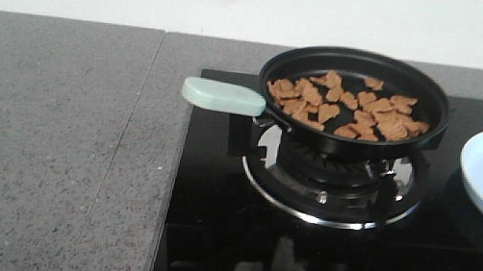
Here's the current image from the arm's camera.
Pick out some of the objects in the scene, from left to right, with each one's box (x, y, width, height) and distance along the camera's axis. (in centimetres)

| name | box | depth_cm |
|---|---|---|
| black frying pan | [183, 47, 265, 114] | 46.9 |
| brown food piece | [267, 79, 32, 24] | 42.3 |
| brown food piece | [280, 99, 27, 16] | 40.0 |
| brown food piece | [301, 85, 21, 21] | 41.8 |
| brown food piece | [310, 70, 33, 18] | 44.9 |
| brown food piece | [318, 104, 23, 20] | 40.8 |
| brown food piece | [325, 86, 19, 16] | 43.3 |
| brown food piece | [334, 124, 24, 15] | 39.1 |
| brown food piece | [340, 91, 18, 20] | 42.9 |
| brown food piece | [347, 123, 26, 13] | 39.2 |
| brown food piece | [353, 110, 22, 16] | 40.6 |
| brown food piece | [357, 91, 20, 16] | 43.3 |
| brown food piece | [363, 98, 31, 16] | 42.0 |
| brown food piece | [365, 77, 19, 13] | 46.1 |
| brown food piece | [377, 118, 31, 23] | 38.8 |
| brown food piece | [390, 95, 28, 19] | 42.6 |
| brown food piece | [405, 121, 24, 16] | 39.3 |

